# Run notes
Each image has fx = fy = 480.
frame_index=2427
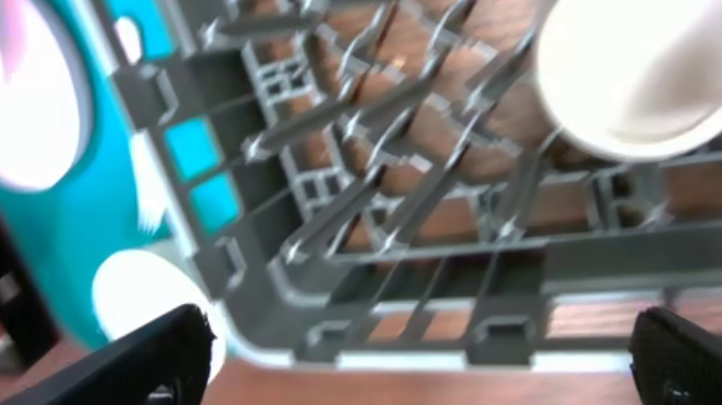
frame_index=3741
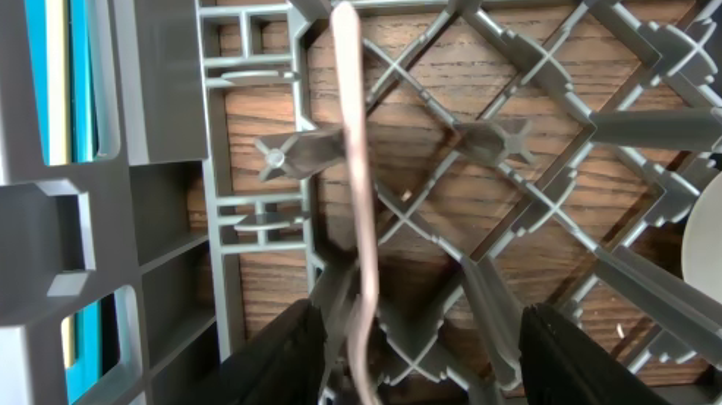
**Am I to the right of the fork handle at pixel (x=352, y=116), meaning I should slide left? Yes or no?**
yes

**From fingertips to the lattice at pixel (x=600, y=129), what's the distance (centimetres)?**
Right now, the lattice at pixel (x=600, y=129) is 11.0 centimeters from the gripper tips.

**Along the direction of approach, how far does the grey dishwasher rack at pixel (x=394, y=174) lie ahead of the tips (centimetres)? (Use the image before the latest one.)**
Counting only the direction the gripper points, the grey dishwasher rack at pixel (x=394, y=174) is ahead of the jaw tips by 18.5 centimeters.

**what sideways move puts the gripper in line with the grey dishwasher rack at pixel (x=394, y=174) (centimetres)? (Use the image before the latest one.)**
Measured left/right from the fingertips, the grey dishwasher rack at pixel (x=394, y=174) sits 1.7 centimeters to the left.

